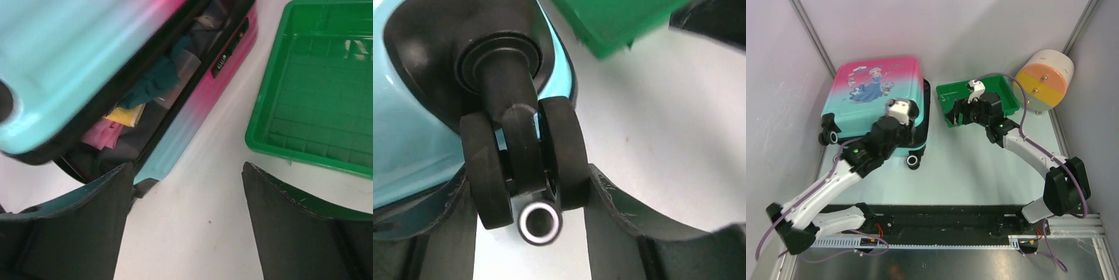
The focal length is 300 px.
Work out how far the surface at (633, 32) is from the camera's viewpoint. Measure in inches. Approximately 17.2 in.
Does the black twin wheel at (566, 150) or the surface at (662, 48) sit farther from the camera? The surface at (662, 48).
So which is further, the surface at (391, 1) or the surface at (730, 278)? The surface at (391, 1).
